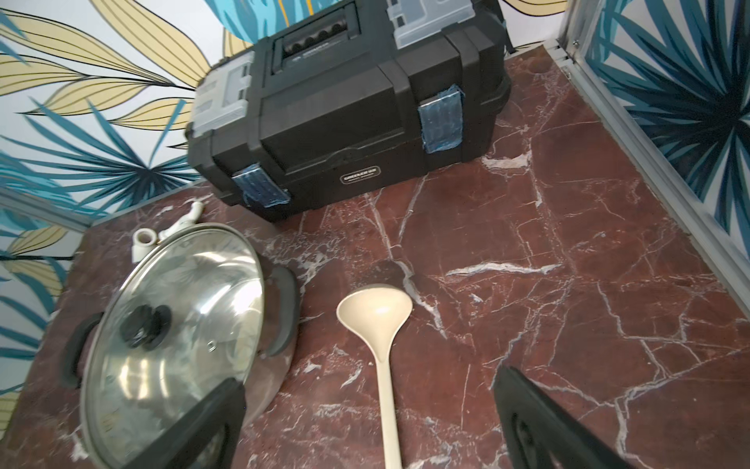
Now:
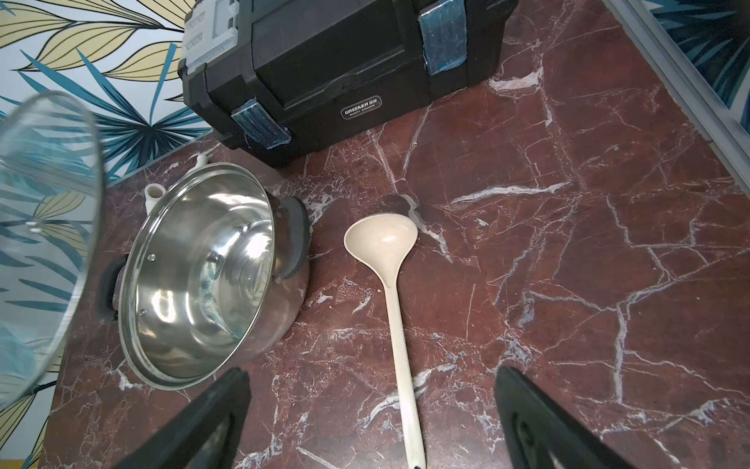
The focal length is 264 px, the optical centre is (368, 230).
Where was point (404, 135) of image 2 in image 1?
[401, 201]
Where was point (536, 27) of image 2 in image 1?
[524, 113]
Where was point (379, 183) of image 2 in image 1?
[374, 247]
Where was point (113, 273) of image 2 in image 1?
[83, 334]
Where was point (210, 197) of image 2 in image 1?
[198, 255]
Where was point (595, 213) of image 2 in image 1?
[588, 298]
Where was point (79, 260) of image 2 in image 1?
[49, 300]
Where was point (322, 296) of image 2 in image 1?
[310, 364]
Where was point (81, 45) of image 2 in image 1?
[91, 95]
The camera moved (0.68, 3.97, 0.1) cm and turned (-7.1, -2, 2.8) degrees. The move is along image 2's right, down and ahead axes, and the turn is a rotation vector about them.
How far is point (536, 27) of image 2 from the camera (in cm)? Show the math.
Same point in image 1: (524, 113)
Lens distortion: small, but non-square pixels can throw off triangulation
Estimated depth ≈ 37.1 cm
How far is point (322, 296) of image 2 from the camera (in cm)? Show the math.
Same point in image 1: (310, 364)
Lens distortion: small, but non-square pixels can throw off triangulation
Estimated depth ≈ 38.1 cm
